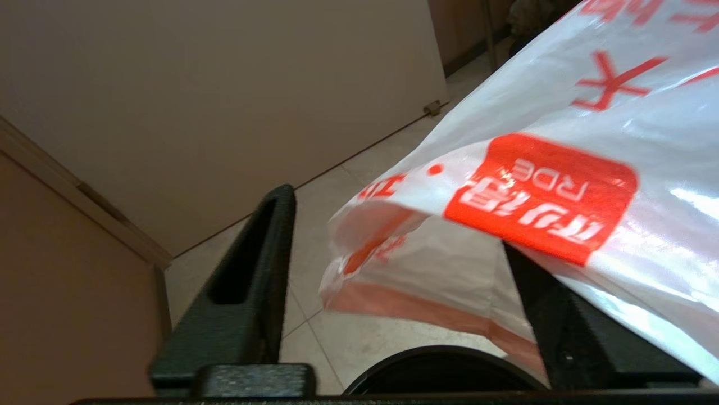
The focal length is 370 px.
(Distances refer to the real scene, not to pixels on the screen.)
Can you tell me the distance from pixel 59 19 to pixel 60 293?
21.06 inches

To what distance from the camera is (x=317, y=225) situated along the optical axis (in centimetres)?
95.9

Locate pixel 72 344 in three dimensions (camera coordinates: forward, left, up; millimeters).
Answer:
(611, 489, -233)

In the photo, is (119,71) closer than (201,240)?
Yes

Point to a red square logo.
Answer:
(542,197)

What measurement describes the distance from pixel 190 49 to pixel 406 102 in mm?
578

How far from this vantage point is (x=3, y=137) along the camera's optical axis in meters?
0.765

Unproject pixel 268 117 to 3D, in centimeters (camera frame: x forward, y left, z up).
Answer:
(94.4, 23.8, 23.1)

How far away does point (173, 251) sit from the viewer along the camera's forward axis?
3.443 ft

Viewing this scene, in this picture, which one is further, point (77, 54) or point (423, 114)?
point (423, 114)

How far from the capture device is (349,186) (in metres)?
1.016

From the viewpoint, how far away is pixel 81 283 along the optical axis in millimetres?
732

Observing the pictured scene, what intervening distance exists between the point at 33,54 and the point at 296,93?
0.539m

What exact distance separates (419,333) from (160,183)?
2.402ft

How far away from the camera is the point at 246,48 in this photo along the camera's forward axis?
2.774ft

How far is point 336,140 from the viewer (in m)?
1.049

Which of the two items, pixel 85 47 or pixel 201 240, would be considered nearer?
pixel 85 47

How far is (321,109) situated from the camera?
0.986 metres
